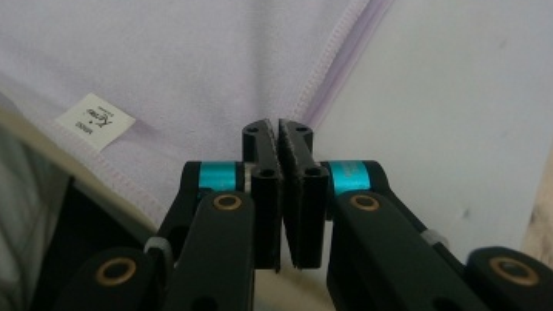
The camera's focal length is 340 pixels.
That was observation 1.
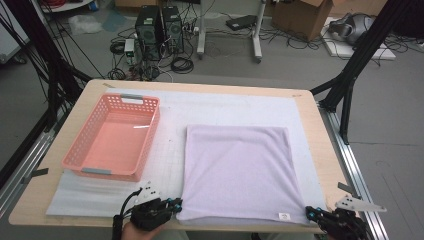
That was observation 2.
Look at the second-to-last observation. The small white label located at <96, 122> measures 2.4 cm across.
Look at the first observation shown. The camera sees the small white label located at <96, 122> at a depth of 17.2 cm.
